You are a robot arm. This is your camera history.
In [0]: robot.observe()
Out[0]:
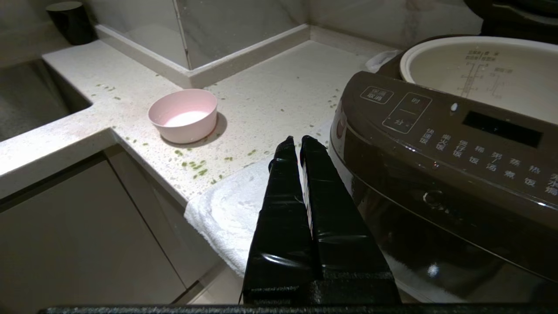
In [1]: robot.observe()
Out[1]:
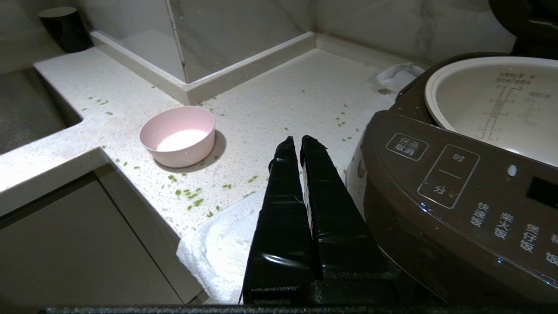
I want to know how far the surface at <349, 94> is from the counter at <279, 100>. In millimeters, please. Around 152mm.
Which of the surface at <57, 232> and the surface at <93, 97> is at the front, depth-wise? The surface at <57, 232>.
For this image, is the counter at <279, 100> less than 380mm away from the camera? No.
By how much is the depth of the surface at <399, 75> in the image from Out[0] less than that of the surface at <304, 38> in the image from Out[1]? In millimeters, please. 426mm.
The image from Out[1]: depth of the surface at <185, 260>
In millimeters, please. Around 349mm.
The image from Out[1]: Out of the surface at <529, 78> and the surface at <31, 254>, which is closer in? The surface at <529, 78>.
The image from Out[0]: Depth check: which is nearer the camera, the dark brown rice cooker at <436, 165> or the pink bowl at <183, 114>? The dark brown rice cooker.
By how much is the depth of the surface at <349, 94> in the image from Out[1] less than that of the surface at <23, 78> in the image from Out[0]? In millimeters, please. 183mm.
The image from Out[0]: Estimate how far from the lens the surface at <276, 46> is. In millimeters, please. Around 754mm.
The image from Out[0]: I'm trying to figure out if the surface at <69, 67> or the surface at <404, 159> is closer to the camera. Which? The surface at <404, 159>.
